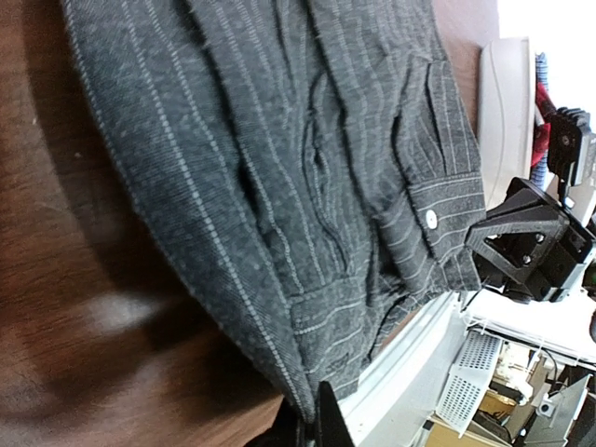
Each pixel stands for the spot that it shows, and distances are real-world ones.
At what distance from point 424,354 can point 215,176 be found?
405 millimetres

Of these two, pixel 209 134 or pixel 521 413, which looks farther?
pixel 521 413

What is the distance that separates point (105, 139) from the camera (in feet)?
0.22

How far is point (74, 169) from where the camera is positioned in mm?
67

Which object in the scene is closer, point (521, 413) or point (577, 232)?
point (577, 232)

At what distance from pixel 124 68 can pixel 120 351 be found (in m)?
0.09

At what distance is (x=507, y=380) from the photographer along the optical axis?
41.44 inches

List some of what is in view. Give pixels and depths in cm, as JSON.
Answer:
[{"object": "red-and-dark shirt", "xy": [542, 112], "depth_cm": 28.7}]

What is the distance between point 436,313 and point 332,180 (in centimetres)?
33.3

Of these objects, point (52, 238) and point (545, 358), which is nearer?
point (52, 238)

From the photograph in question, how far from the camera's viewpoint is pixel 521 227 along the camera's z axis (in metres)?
0.19

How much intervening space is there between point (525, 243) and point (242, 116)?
229 millimetres

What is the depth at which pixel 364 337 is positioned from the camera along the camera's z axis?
0.20 meters

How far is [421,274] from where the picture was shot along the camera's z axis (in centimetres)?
19.4

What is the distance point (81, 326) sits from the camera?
75mm

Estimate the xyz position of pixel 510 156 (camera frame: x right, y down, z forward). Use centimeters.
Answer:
(26.3, -9.8, 33.5)

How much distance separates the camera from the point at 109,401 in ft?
0.28

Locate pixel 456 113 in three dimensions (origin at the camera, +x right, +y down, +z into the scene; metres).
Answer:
(0.105, -0.084, 0.190)
